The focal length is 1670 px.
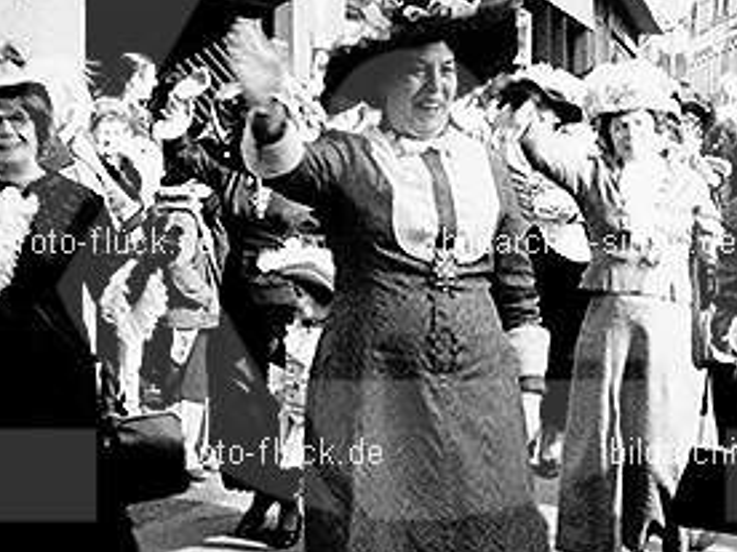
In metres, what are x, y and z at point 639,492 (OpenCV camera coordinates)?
(1.00, 0.80, 6.15)

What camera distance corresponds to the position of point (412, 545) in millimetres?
4208

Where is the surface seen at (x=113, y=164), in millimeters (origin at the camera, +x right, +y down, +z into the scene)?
(-1332, -586, 8777)

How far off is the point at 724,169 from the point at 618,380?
9.42ft

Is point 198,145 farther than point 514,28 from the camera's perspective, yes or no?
Yes

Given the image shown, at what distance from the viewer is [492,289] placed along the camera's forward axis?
460cm

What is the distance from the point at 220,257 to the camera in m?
8.78

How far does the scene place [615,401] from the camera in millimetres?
6238

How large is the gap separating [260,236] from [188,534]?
4.34 feet

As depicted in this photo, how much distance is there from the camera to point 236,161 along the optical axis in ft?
22.5

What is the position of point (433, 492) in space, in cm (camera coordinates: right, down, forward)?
(17, 55, 422)

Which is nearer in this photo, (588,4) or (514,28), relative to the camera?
(514,28)

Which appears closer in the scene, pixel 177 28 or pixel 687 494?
pixel 687 494

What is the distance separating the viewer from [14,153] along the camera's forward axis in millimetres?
4894

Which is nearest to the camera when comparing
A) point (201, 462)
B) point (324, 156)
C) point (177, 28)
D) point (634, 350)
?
point (324, 156)

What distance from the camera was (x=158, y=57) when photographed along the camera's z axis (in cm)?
1381

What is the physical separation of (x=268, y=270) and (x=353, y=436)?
2876mm

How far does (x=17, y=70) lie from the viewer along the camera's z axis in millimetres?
4940

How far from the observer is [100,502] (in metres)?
4.89

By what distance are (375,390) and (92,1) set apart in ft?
28.8

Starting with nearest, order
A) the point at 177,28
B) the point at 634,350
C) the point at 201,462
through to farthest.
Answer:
the point at 634,350, the point at 201,462, the point at 177,28

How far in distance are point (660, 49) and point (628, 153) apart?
2.61 metres

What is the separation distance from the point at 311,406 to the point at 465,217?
636 mm
